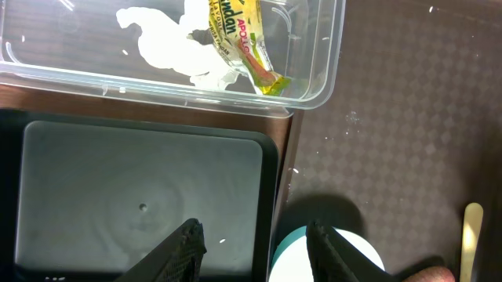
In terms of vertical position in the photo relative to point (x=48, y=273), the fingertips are further up.
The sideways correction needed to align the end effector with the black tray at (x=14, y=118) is 22.5 cm to the left.
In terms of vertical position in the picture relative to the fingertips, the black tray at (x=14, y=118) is further up.
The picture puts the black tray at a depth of 23.8 cm.
